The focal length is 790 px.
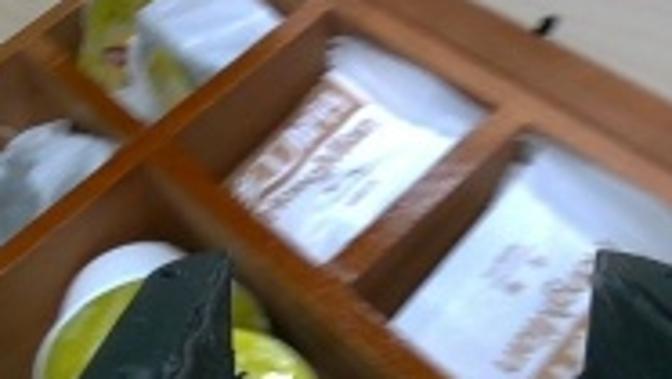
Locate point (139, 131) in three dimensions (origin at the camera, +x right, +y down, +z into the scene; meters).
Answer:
(-0.048, -0.014, 0.193)

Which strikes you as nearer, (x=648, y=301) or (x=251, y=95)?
(x=648, y=301)

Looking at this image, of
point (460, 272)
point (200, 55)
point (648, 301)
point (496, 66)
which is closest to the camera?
point (648, 301)

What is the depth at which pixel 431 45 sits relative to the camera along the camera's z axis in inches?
7.63

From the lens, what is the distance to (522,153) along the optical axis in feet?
0.571

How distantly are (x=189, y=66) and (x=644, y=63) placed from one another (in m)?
0.137

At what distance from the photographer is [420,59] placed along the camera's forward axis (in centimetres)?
19.1

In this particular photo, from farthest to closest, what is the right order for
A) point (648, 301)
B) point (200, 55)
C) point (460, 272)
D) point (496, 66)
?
point (200, 55)
point (496, 66)
point (460, 272)
point (648, 301)

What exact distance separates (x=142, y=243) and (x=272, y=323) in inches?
1.57

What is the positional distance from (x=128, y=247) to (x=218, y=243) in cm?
2.4

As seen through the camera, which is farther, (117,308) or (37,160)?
(37,160)

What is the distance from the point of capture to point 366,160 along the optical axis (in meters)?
0.195

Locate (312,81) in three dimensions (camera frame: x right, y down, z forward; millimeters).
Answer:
(-6, -28, 212)

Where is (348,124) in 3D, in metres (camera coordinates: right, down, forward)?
(0.003, -0.016, 0.204)

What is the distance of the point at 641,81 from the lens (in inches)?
9.43

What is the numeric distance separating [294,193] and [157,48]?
0.201 ft

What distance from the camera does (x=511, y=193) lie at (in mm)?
172

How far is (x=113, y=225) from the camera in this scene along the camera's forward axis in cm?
19.0

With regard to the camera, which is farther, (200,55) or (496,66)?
(200,55)

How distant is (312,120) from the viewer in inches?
8.12

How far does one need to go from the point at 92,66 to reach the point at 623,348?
0.192 meters

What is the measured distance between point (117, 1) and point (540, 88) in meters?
0.125

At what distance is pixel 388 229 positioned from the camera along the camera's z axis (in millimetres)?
164
